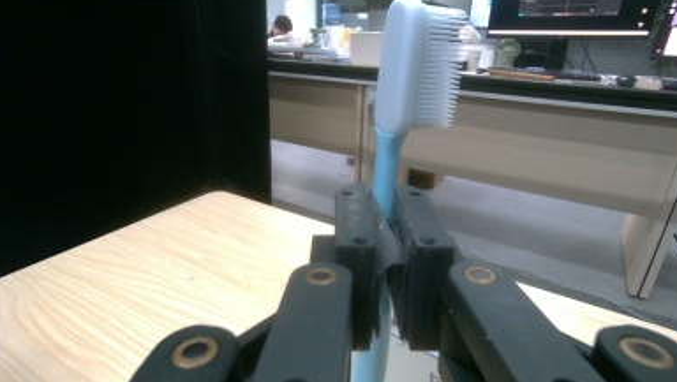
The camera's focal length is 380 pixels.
Question: the white bristles vs point 487,101, which is further away
Answer: Point 487,101.

Question: Based on this photo, what's the distance between point 616,39 and point 457,146 in feet?
Answer: 3 feet.

Question: which is nearer, point 69,335 or point 131,141
Answer: Point 69,335.

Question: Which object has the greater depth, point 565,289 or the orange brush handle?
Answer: I can't find the orange brush handle in this picture.

